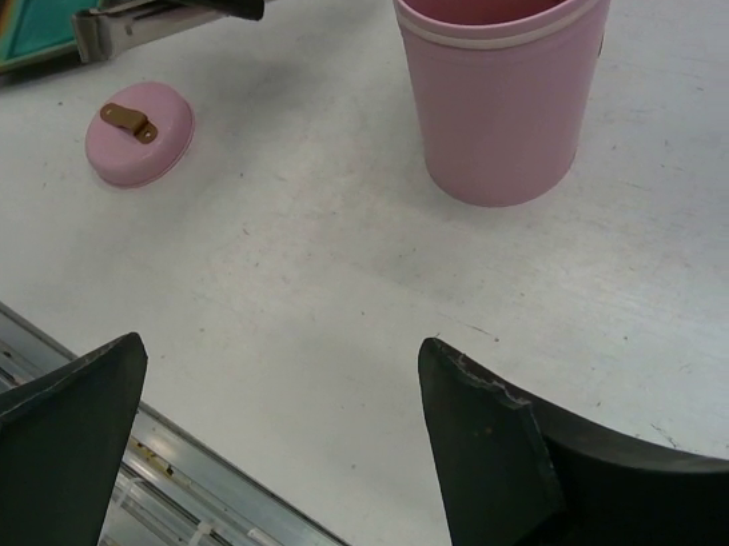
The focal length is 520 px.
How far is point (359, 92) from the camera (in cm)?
44.4
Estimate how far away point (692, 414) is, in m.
0.286
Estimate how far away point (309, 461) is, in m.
0.343
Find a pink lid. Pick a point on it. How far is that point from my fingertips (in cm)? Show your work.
Where the fingertips would meet: pixel (279, 350), depth ≈ 14.9 cm
Pink lid: pixel (131, 151), depth ≈ 47.1 cm
Ahead = object depth - fingertip depth = 47.1 - 14.9 = 32.2 cm
Right of the fingertips ≈ -14.8 cm
Down from the fingertips ≈ -14.4 cm
Total distance = sqrt(ahead^2 + right^2 + down^2) = sqrt(32.2^2 + (-14.8)^2 + (-14.4)^2) = 38.3 cm
